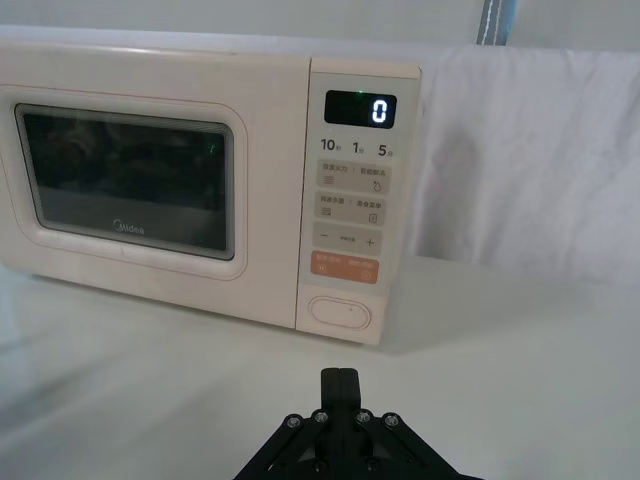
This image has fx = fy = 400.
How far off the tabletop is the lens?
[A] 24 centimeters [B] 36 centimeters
A
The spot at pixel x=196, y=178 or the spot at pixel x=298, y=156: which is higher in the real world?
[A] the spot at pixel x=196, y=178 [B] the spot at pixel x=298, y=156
B
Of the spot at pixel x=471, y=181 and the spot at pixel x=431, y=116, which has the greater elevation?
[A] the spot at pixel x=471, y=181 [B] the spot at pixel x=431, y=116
B
